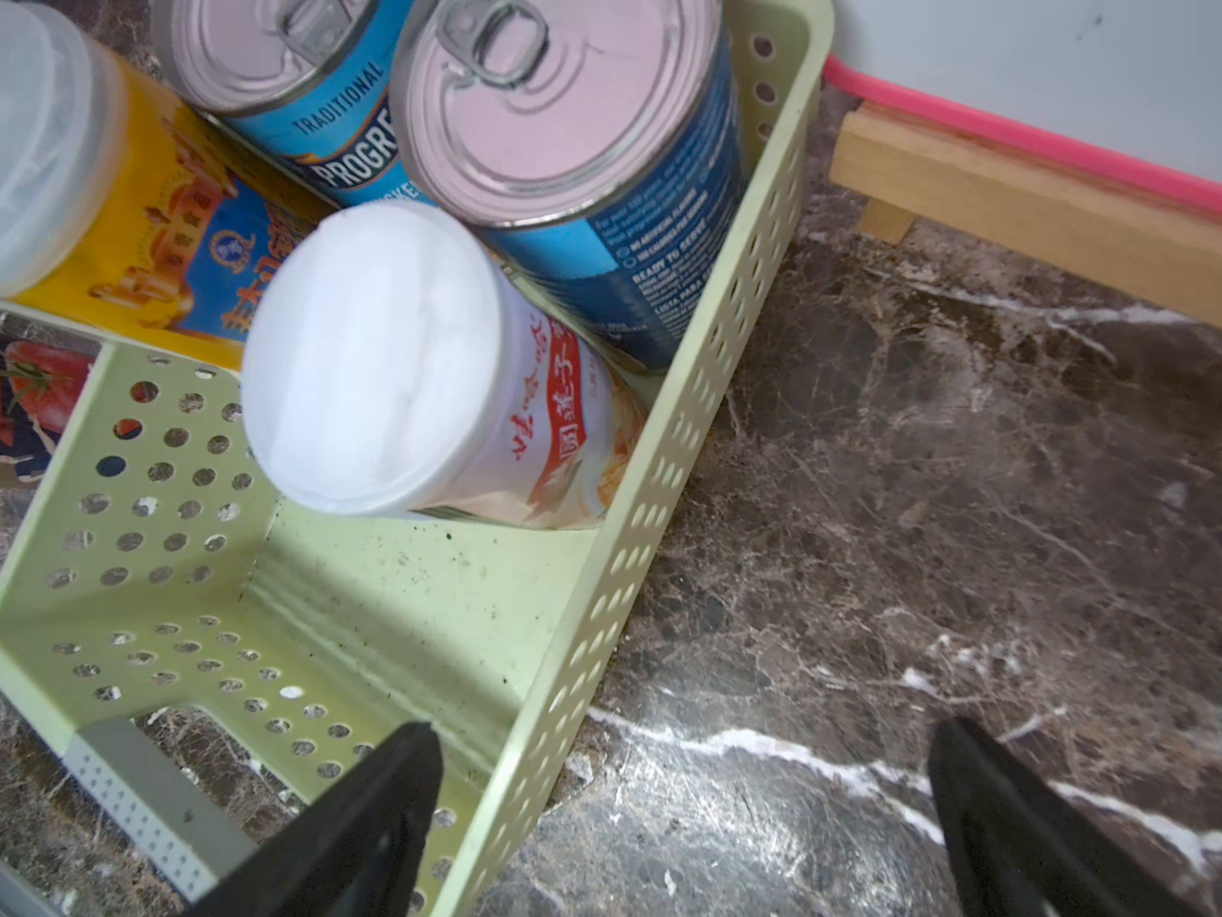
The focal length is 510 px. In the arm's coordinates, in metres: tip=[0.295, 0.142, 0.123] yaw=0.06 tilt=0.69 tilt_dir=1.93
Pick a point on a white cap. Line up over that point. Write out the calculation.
White cap: pixel (380, 329)
Spot straight below the gripper: (747, 654)
Error right in the picture ≈ -0.058 m
Error up in the picture ≈ 0.075 m
Picture right, in the arm's axes = (cos(yaw), sin(yaw)) = (cos(0.06), sin(0.06)) = (0.998, 0.060)
Picture up, in the arm's axes = (-sin(yaw), cos(yaw)) = (-0.060, 0.998)
Move = error right * picture right + error up * picture up = -0.058 * (0.998, 0.060) + 0.075 * (-0.060, 0.998) = (-0.062, 0.071) m
Goal = tip + move = (0.295, 0.142) + (-0.062, 0.071) = (0.233, 0.213) m
Distance to move = sqrt((-0.062)^2 + 0.071^2) = 0.094 m
Lined up before the move (within 0.02 m)? 0.094 >= 0.02, so no
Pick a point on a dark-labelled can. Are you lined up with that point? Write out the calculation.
Dark-labelled can: pixel (564, 106)
Spot straight below the gripper: (747, 654)
Error right in the picture ≈ -0.027 m
Error up in the picture ≈ 0.130 m
Picture right, in the arm's axes = (cos(yaw), sin(yaw)) = (cos(0.06), sin(0.06)) = (0.998, 0.060)
Picture up, in the arm's axes = (-sin(yaw), cos(yaw)) = (-0.060, 0.998)
Move = error right * picture right + error up * picture up = -0.027 * (0.998, 0.060) + 0.130 * (-0.060, 0.998) = (-0.035, 0.128) m
Goal = tip + move = (0.295, 0.142) + (-0.035, 0.128) = (0.260, 0.270) m
Distance to move = sqrt((-0.035)^2 + 0.128^2) = 0.133 m
Lined up (within 0.02 m)? 0.133 >= 0.02, so no
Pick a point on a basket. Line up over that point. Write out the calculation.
Basket: pixel (176, 590)
Spot straight below the gripper: (747, 654)
Error right in the picture ≈ -0.256 m
Error up in the picture ≈ 0.018 m
Picture right, in the arm's axes = (cos(yaw), sin(yaw)) = (cos(0.06), sin(0.06)) = (0.998, 0.060)
Picture up, in the arm's axes = (-sin(yaw), cos(yaw)) = (-0.060, 0.998)
Move = error right * picture right + error up * picture up = -0.256 * (0.998, 0.060) + 0.018 * (-0.060, 0.998) = (-0.257, 0.003) m
Goal = tip + move = (0.295, 0.142) + (-0.257, 0.003) = (0.038, 0.145) m
Distance to move = sqrt((-0.257)^2 + 0.003^2) = 0.257 m
Lined up before the move (within 0.02 m)? 0.257 >= 0.02, so no
